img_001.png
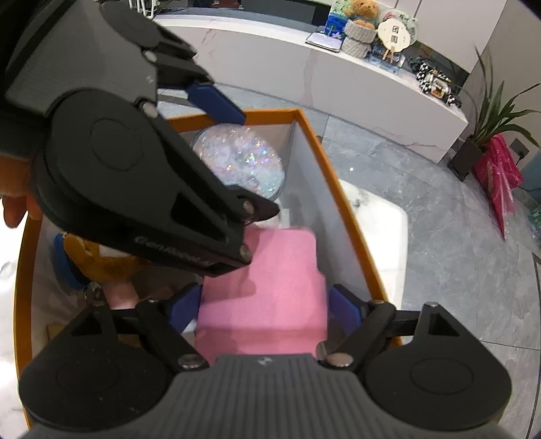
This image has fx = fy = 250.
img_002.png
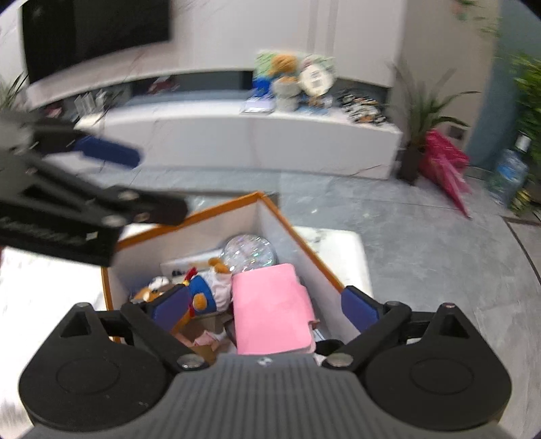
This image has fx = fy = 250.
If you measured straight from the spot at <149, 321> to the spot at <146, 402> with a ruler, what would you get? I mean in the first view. Around 1.6 inches.
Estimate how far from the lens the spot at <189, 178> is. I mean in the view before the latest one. Close to 3.4 inches.
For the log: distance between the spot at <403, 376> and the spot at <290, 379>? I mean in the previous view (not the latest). About 1.1 inches.
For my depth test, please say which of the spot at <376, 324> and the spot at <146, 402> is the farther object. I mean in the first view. The spot at <376, 324> is farther.
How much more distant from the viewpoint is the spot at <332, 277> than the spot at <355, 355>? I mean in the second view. About 7.0 inches.
